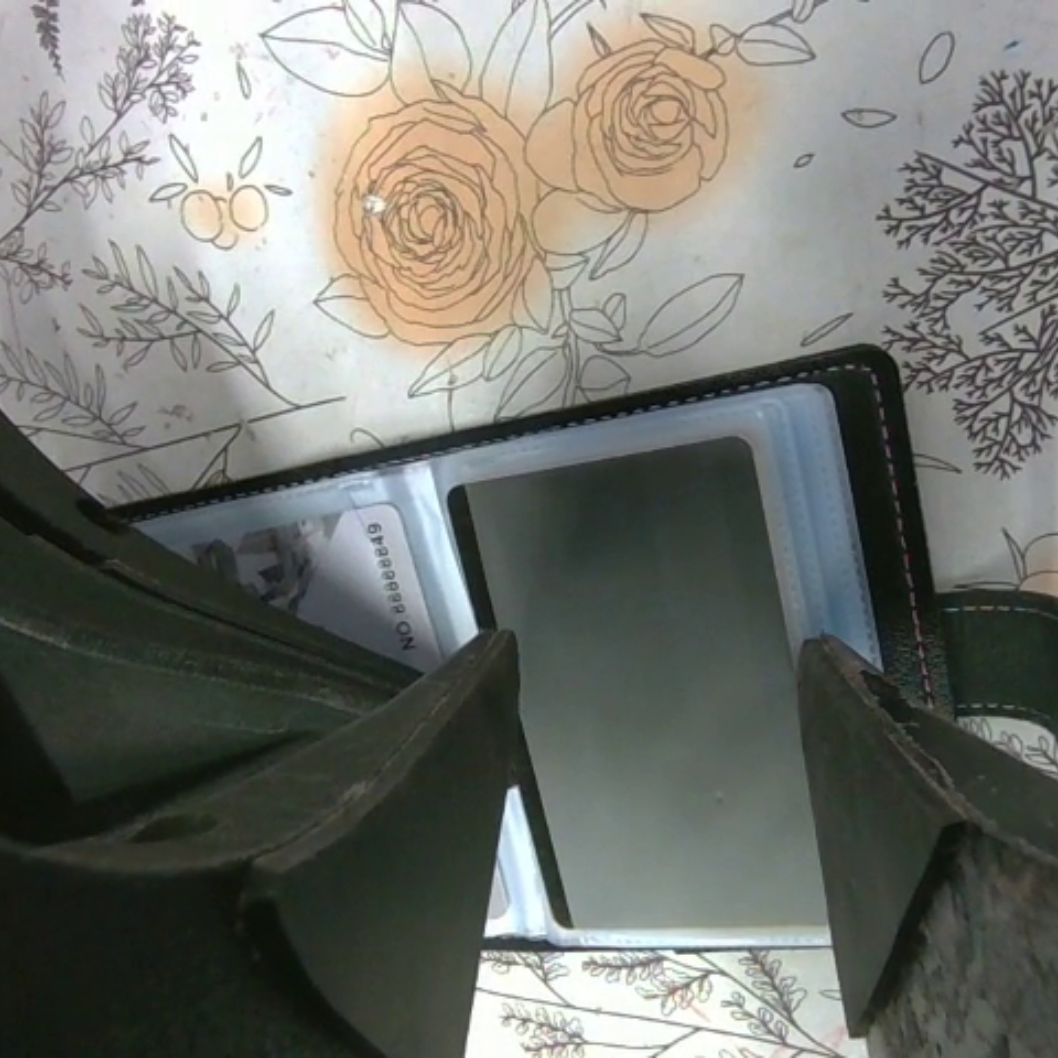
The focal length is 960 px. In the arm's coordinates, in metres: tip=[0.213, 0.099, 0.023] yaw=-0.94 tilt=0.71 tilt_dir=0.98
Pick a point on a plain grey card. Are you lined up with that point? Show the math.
Plain grey card: pixel (622, 541)
Where the gripper would land, going straight down: (683, 627)
Error right in the image ~ -0.011 m
Error up in the image ~ 0.015 m
Image right, in the arm's axes = (cos(yaw), sin(yaw)) = (cos(-0.94), sin(-0.94)) = (0.590, -0.808)
Image up, in the arm's axes = (-sin(yaw), cos(yaw)) = (0.808, 0.590)
Move = error right * image right + error up * image up = -0.011 * (0.590, -0.808) + 0.015 * (0.808, 0.590) = (0.006, 0.018) m
New position = tip + move = (0.213, 0.099) + (0.006, 0.018) = (0.219, 0.117) m
Length of the move = sqrt(0.006**2 + 0.018**2) = 0.019 m
Lined up (within 0.02 m)? 0.019 < 0.02, so yes
